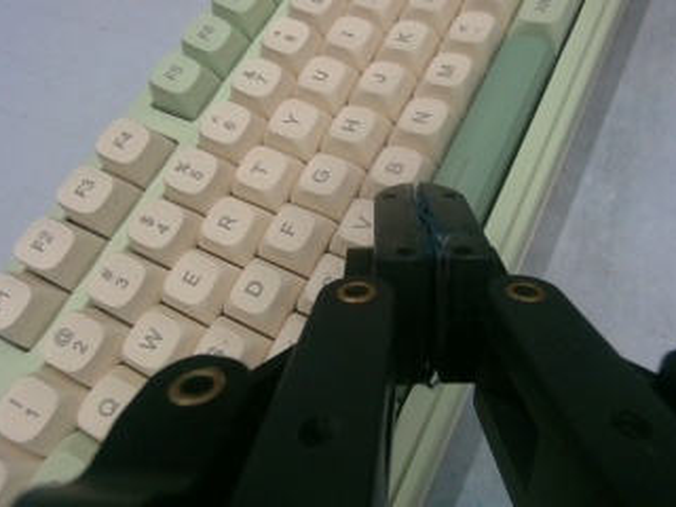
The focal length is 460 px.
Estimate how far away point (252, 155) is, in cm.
13.9
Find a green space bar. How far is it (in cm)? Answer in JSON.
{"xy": [484, 144], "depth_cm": 12.9}
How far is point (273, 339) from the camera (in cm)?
12.1
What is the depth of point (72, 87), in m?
0.219
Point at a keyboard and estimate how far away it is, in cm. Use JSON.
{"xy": [317, 100], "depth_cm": 14.6}
